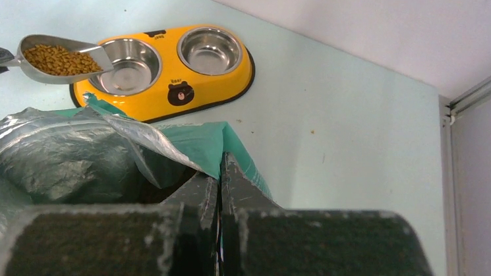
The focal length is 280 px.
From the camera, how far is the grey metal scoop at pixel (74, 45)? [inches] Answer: Roughly 18.2in.
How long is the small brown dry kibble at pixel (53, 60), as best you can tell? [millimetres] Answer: Roughly 104mm.
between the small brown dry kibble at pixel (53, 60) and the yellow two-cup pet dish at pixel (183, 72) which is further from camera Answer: The yellow two-cup pet dish.
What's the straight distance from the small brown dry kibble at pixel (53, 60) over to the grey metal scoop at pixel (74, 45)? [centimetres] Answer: Roughly 5.3cm.
